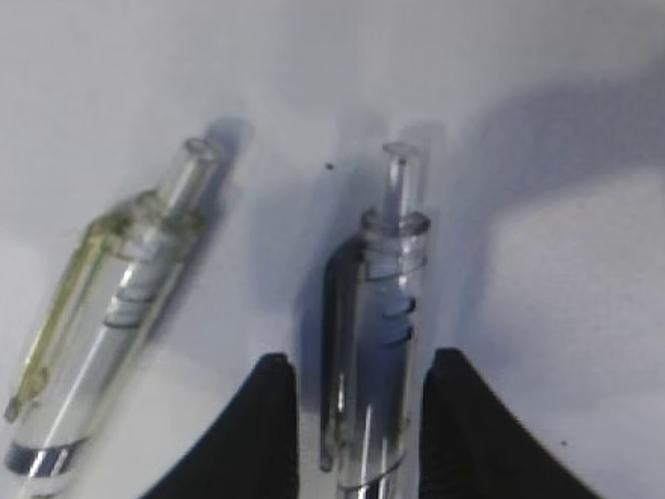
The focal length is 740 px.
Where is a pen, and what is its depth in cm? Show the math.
Position in the image: (121, 275)
Edge pixels: (29, 351), (111, 395)
Size in the image = √((111 - 29)² + (395 - 351)²) = 93 px
Real size ≈ 1.5 cm
Depth = focal length × real size / size in the image = 740 × 1.5 / 93 = 11.9 cm
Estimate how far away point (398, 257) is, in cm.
11.2
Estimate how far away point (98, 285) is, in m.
0.113
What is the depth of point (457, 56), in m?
0.109
